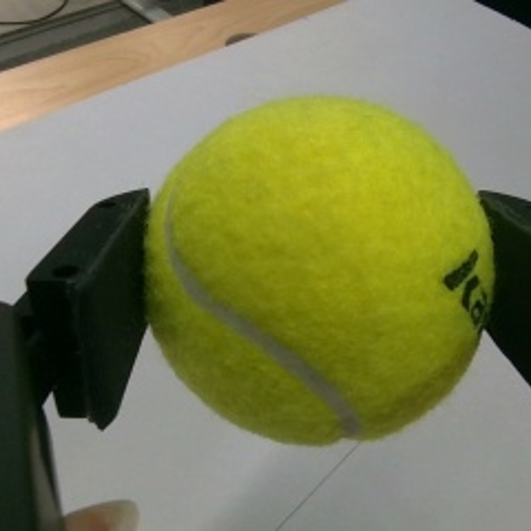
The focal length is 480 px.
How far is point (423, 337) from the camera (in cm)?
6.3
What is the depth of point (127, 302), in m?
0.086
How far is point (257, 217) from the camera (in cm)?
6.1
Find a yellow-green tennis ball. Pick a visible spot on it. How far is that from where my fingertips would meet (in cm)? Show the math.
Where the fingertips would meet: pixel (302, 244), depth ≈ 10.8 cm
Yellow-green tennis ball: pixel (321, 246), depth ≈ 6.0 cm
Forward = object depth - fingertip depth = 6.0 - 10.8 = -4.8 cm
Right of the fingertips ≈ 0.0 cm
Down from the fingertips ≈ 0.2 cm
Total distance = sqrt(forward^2 + right^2 + down^2) = sqrt((-4.8)^2 + 0.0^2 + 0.2^2) = 4.8 cm
